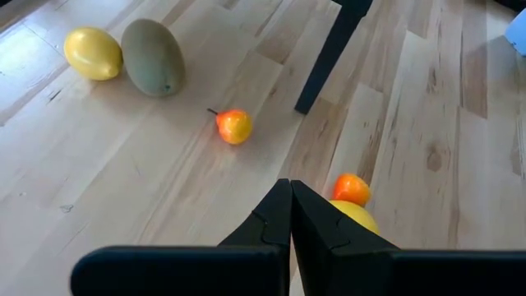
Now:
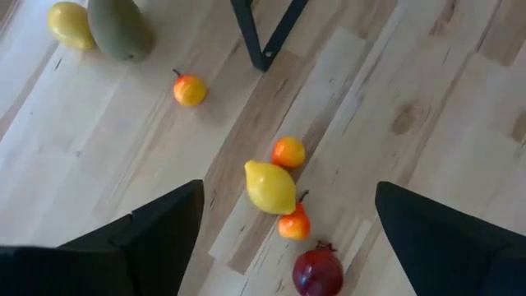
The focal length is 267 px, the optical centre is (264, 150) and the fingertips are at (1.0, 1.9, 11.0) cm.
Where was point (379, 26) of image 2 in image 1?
[389, 84]
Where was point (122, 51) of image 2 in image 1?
[160, 79]
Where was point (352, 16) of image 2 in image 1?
[367, 75]
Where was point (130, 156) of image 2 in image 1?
[152, 207]
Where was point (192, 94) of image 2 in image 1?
[242, 129]
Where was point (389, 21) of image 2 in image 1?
[396, 81]
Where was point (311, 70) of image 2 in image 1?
[346, 115]
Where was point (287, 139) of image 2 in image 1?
[348, 175]
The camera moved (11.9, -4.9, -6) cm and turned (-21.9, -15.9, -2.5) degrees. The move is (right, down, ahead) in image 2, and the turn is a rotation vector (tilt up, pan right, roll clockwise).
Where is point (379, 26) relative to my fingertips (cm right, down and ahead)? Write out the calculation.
Same point in image 1: (389, 84)
Lens distortion: small
With the camera's turn undone = (389, 84) rotated by (21.9, 15.9, 2.5) degrees = (549, -66)
Shift in x = 549 − 379 = 170 px
Pixels from centre = 549 − 264 = 285 px
Depth = (focal length × move right − pixels from centre × move ahead) ÷ shift = (267 × 11.9 − 285 × (-6)) ÷ 170 = (3177.3 − (-1710)) ÷ 170 = 4887.3 ÷ 170 = 28.7 cm
Right of the camera ≈ 12.5 cm
Down from the camera ≈ -13.5 cm
From the fingertips = (right, down, depth) − fingertips = (12.5, -13.5, 28.7) − (1.0, 1.9, 11.0) = (11.5, -15.4, 17.7) cm
If I closed now, would that point be between the fingertips? no
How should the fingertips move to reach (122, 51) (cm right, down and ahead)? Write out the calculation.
Same point in image 1: (160, 79)
Lens distortion: small
With the camera's turn undone = (160, 79) rotated by (21.9, 15.9, 2.5) degrees = (234, -43)
Shift in x = 234 − 122 = 112 px
Pixels from centre = 234 − 264 = -30 px
Depth = (focal length × move right − pixels from centre × move ahead) ÷ shift = (267 × 11.9 − (-30) × (-6)) ÷ 112 = (3177.3 − 180) ÷ 112 = 2997.3 ÷ 112 = 26.8 cm
Right of the camera ≈ -14.5 cm
Down from the camera ≈ -10.0 cm
From the fingertips = (right, down, depth) − fingertips = (-14.5, -10.0, 26.8) − (1.0, 1.9, 11.0) = (-15.5, -11.9, 15.8) cm
If I closed now, would that point be between the fingertips? no
